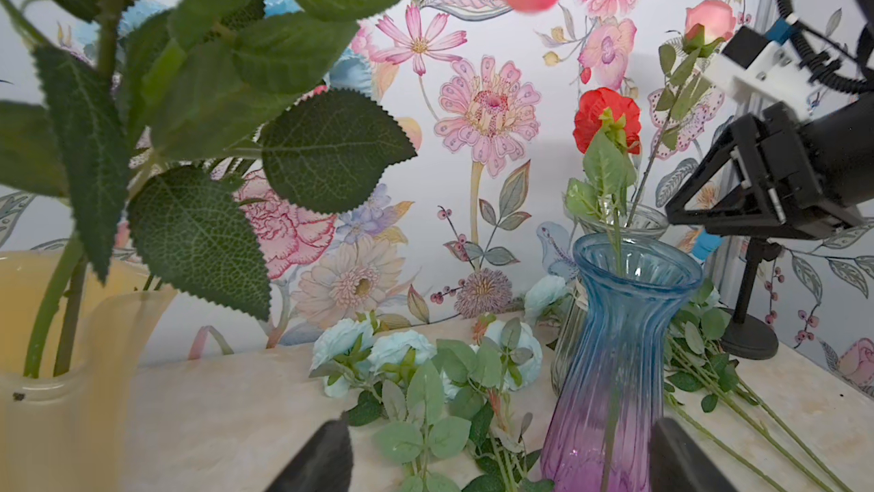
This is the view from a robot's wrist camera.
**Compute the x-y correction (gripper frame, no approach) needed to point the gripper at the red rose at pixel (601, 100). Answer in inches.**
You'd move 4.2 inches right and 2.3 inches down.

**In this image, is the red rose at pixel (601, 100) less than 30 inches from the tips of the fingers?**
yes

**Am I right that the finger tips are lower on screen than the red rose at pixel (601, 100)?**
Yes.

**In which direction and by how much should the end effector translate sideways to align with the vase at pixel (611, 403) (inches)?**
Best guess: 3.4 inches right.

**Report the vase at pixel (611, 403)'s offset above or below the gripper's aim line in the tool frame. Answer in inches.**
Shift 8.6 inches down.

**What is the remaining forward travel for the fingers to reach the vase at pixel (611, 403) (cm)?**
18.9 centimetres along the approach axis.

